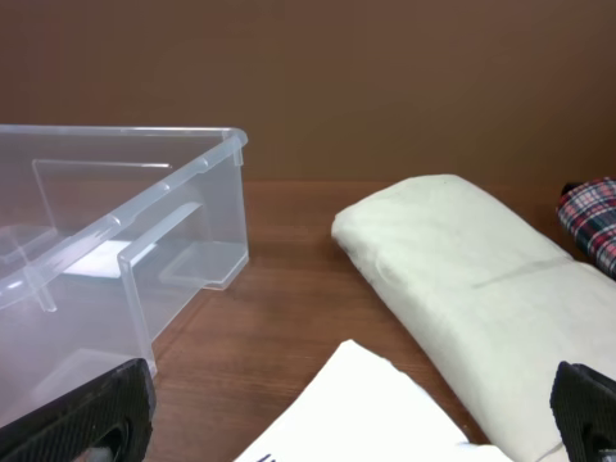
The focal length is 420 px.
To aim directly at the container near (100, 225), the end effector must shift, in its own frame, down.
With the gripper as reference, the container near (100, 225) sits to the left.
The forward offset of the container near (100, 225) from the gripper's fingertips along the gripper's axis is 15.1 cm.
